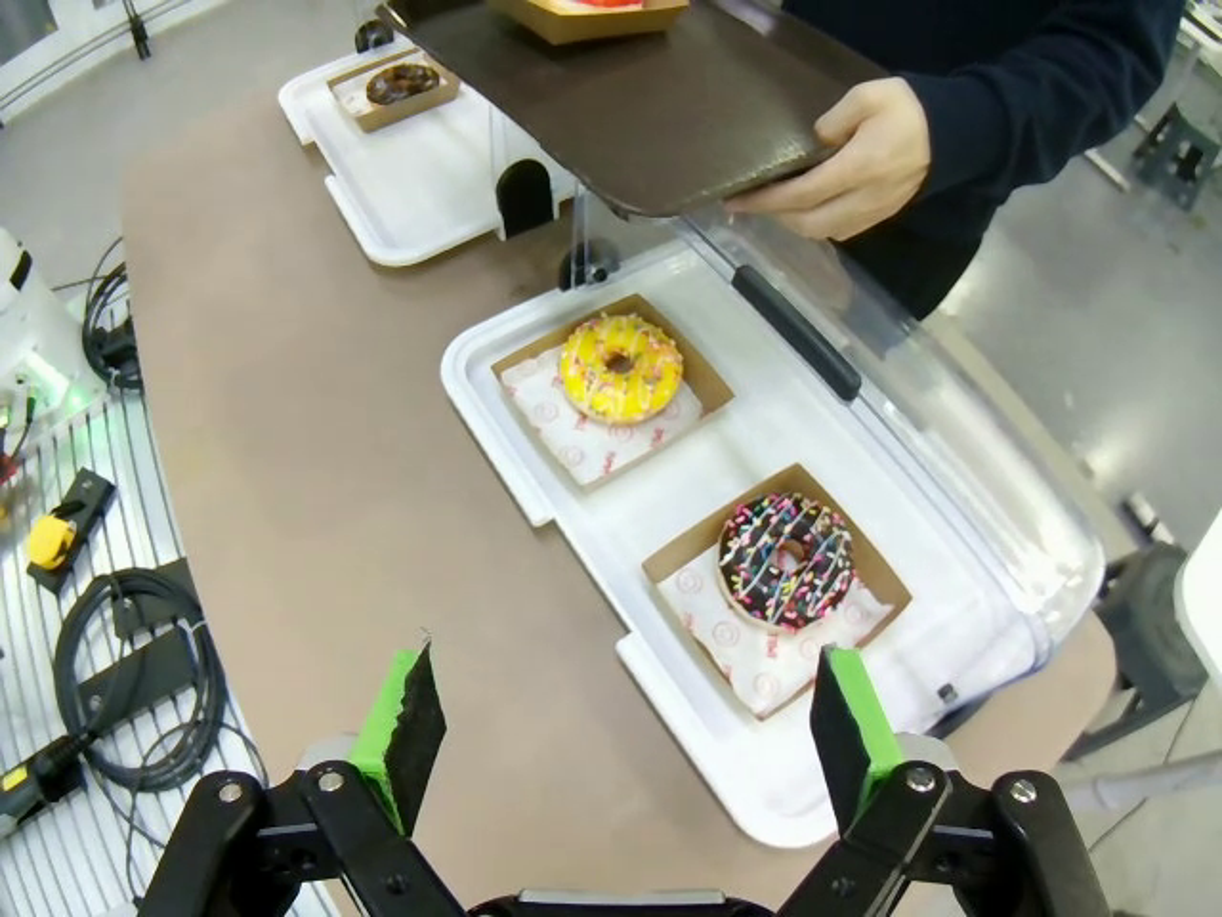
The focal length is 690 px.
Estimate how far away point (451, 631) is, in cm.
45.9
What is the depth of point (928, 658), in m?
0.45
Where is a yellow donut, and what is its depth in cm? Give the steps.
Location: (621, 367)
Endpoints: (560, 369), (680, 369)
Size in the image = 680 - 560 = 120 px
Physical size ≈ 9.2 cm
Depth = focal length · physical size / size in the image = 690 · 9.2 / 120 = 52.9 cm
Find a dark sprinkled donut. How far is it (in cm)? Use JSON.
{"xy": [401, 81], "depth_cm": 73.2}
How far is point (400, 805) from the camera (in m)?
0.10
